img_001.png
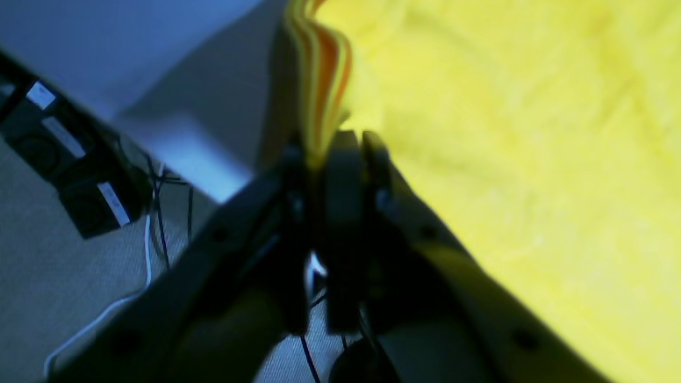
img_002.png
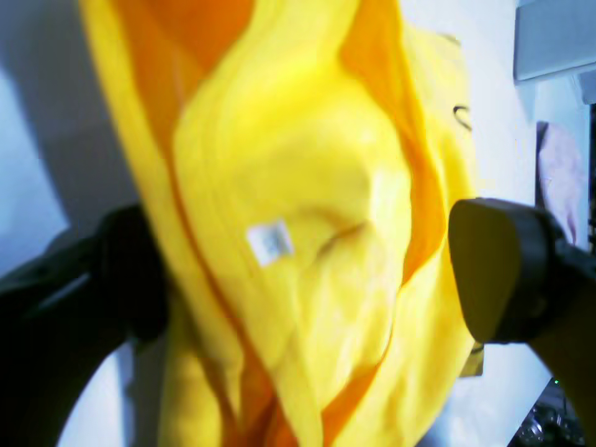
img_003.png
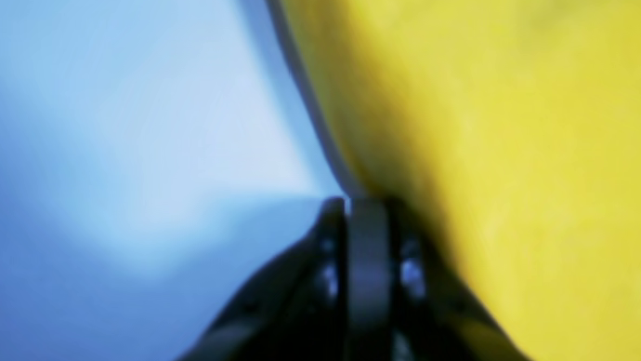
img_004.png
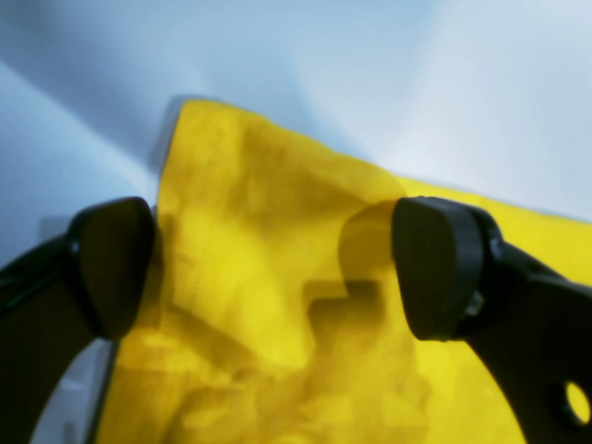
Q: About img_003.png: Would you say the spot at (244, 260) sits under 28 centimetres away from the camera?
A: yes
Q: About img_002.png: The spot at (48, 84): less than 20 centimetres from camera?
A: yes
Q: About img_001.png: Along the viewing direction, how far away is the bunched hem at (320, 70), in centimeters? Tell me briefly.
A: Its depth is about 12.5 centimetres.
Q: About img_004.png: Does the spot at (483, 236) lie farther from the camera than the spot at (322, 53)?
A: no
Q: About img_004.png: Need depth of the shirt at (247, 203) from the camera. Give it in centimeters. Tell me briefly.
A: Estimated at 12.0 centimetres.
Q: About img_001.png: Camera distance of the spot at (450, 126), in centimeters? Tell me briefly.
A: The camera is 15.1 centimetres from the spot at (450, 126).
